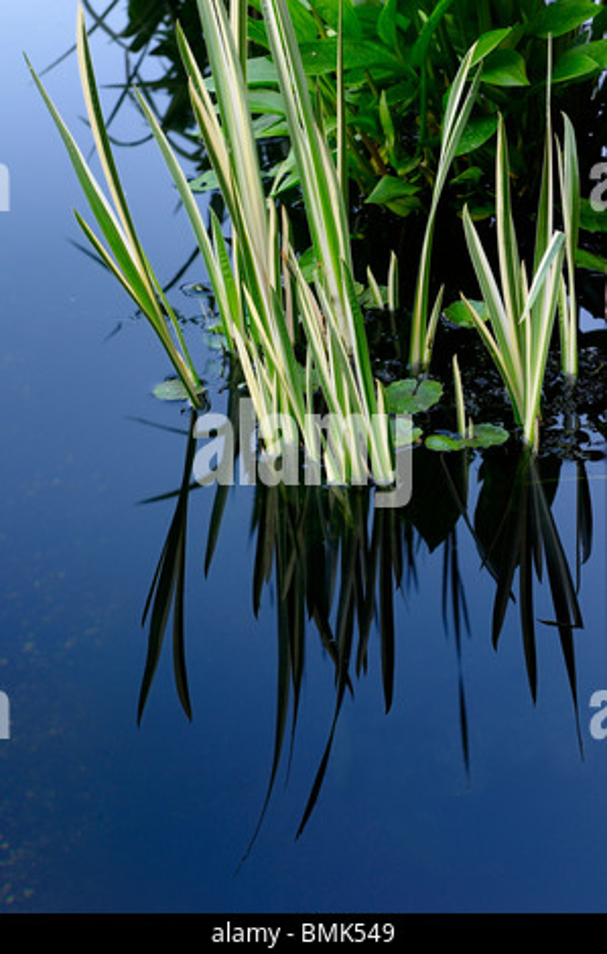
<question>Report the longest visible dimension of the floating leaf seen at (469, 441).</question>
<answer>0.11 meters</answer>
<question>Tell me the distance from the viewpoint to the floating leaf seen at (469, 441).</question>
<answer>2.34 meters</answer>
